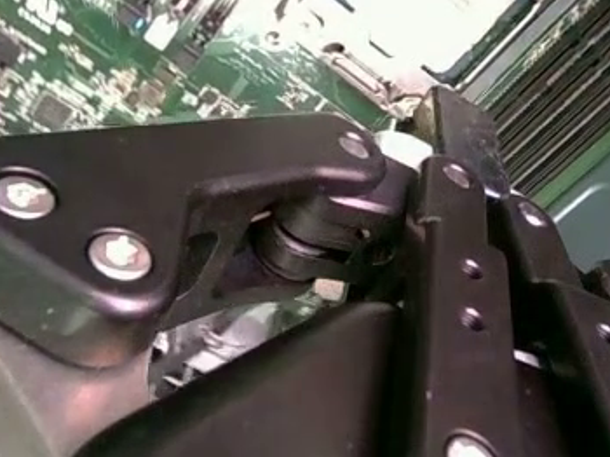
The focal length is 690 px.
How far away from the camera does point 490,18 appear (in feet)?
0.685

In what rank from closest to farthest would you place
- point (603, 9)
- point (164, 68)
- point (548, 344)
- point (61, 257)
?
1. point (61, 257)
2. point (548, 344)
3. point (603, 9)
4. point (164, 68)

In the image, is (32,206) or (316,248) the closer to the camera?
(32,206)

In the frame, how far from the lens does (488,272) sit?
0.095 meters

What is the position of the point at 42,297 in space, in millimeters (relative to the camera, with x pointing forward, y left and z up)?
(72, 26, -7)

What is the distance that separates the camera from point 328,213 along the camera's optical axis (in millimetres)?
111

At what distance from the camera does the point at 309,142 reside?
0.361ft

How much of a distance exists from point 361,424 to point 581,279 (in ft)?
0.205

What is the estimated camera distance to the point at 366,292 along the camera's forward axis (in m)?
0.119

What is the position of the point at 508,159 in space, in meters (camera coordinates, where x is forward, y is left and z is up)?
(0.243, -0.074, 0.025)

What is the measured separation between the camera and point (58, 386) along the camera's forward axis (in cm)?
7.5

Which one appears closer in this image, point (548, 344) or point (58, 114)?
point (548, 344)

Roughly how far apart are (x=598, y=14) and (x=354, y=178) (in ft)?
0.477

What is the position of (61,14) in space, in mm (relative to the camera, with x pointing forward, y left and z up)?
(235, 80, 71)

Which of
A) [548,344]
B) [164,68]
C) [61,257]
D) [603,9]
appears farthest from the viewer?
[164,68]

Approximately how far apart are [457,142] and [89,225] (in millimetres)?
82

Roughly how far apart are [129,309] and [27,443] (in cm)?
1.6

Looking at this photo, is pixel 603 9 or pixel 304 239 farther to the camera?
pixel 603 9

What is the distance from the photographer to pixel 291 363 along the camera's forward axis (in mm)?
78

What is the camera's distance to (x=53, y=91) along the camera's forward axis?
25.3 cm

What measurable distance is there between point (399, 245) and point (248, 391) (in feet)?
0.166

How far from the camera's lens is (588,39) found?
0.214 m
